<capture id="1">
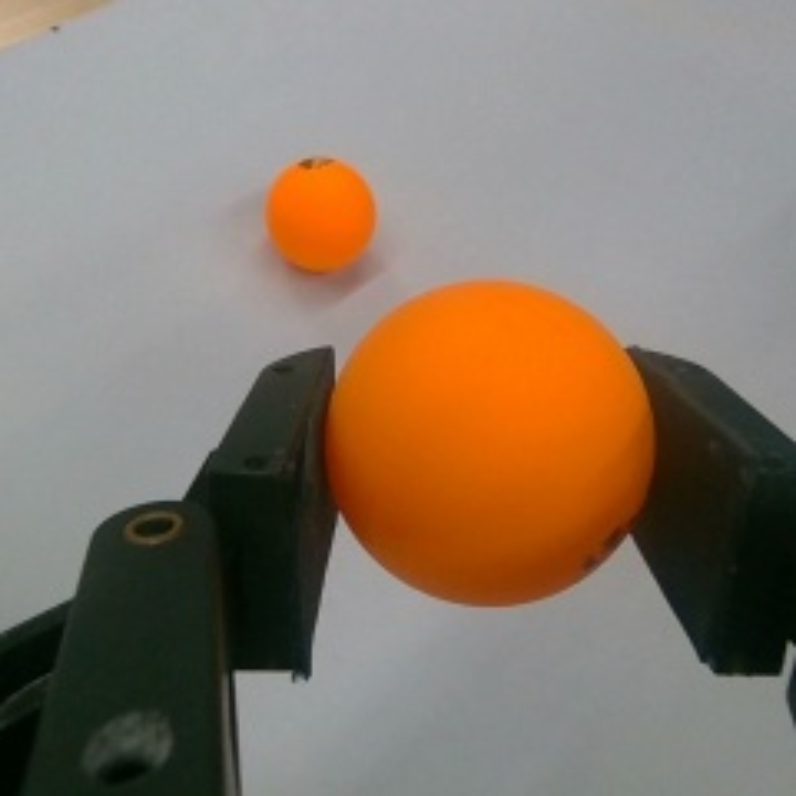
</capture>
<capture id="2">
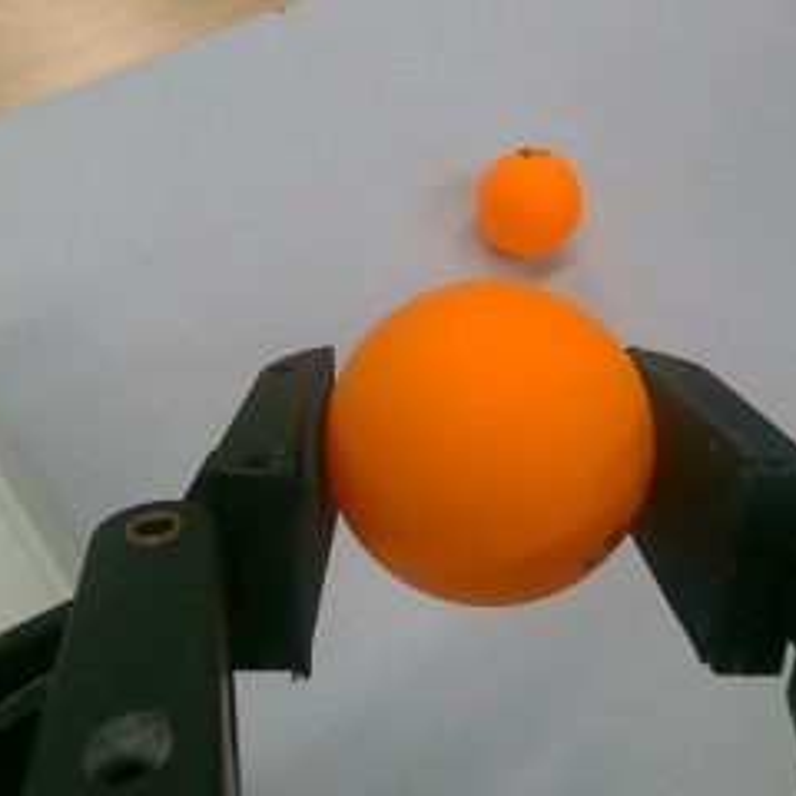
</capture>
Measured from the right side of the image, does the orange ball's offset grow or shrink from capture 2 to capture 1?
Grow.
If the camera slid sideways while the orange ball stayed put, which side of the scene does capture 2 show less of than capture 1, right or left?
Right.
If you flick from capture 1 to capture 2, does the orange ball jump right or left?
Right.
